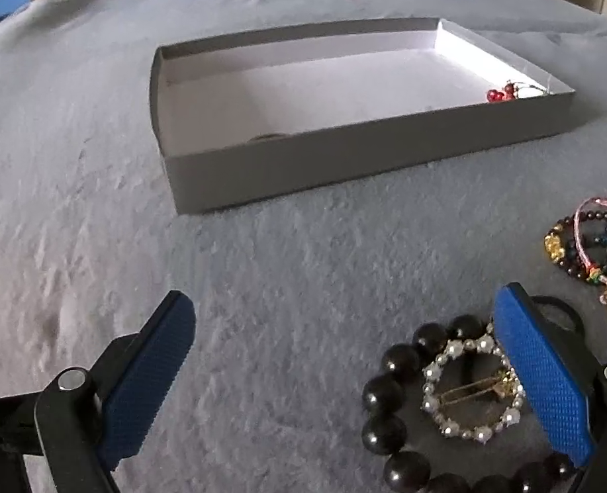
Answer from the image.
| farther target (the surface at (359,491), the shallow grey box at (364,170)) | The shallow grey box at (364,170). |
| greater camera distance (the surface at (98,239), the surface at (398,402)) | The surface at (98,239). |
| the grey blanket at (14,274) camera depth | 17.5 cm. |
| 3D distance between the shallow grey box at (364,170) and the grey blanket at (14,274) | 20.2 cm. |
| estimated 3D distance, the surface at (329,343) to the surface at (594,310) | 12.3 cm. |
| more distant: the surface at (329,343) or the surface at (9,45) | The surface at (9,45). |
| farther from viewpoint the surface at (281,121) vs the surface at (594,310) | The surface at (281,121). |
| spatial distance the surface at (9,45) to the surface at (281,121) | 48.7 cm. |
